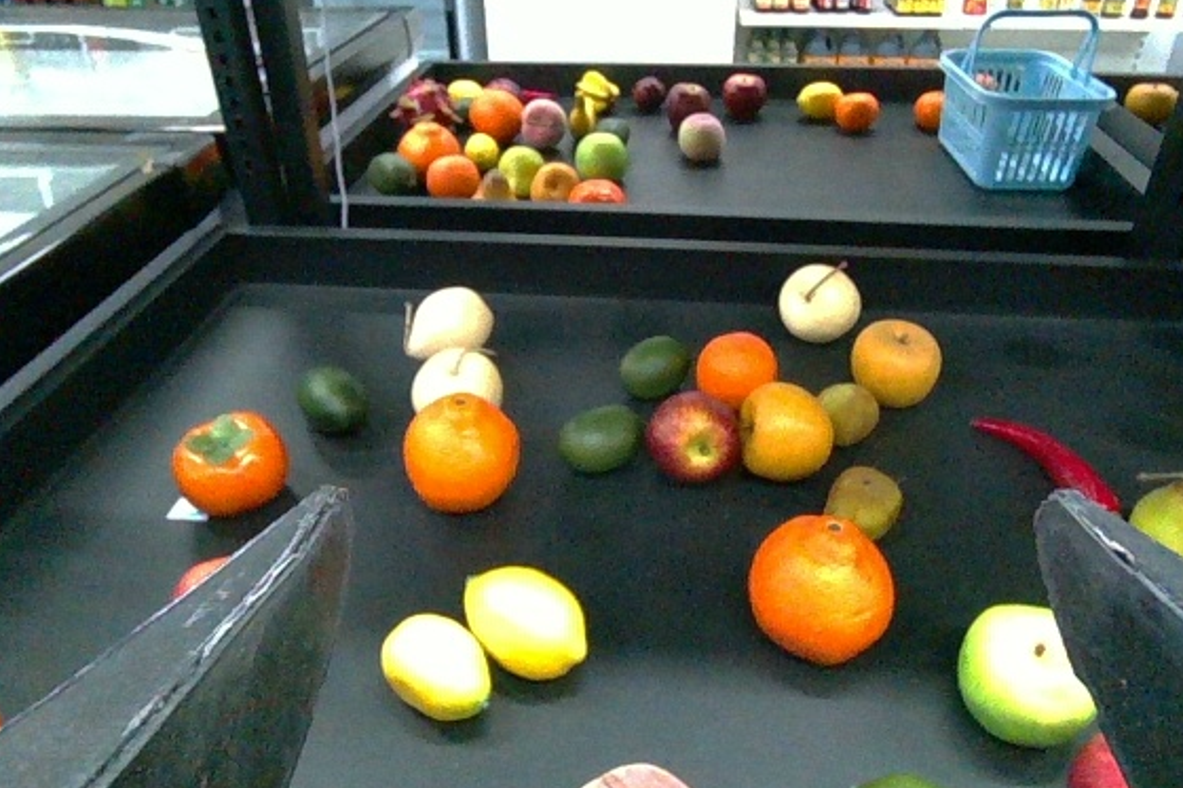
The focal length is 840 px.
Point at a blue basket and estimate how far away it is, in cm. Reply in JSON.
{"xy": [1023, 117], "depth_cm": 132.6}
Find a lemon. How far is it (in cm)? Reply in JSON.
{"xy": [529, 620], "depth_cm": 56.5}
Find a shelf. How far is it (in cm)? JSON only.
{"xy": [653, 543], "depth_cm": 68.3}
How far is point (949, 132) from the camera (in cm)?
153.6
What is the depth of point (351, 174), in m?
1.39
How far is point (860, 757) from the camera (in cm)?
52.3
